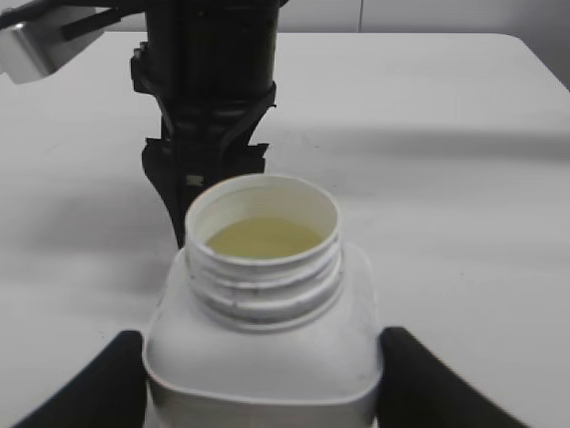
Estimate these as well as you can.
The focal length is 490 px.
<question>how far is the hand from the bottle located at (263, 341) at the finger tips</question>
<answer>2.0 centimeters</answer>
